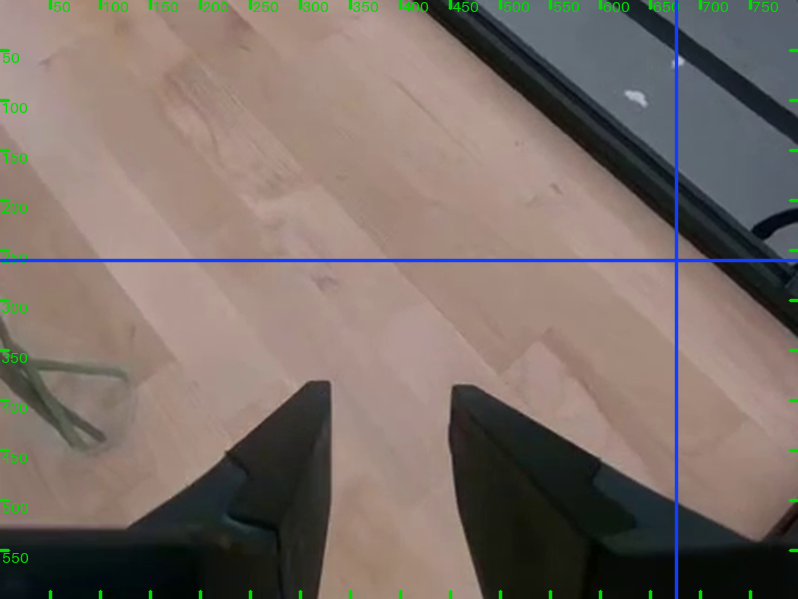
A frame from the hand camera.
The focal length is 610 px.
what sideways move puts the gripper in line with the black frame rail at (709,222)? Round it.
I'd say 9 inches to the right.
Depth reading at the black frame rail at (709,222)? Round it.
Looks like 15 inches.
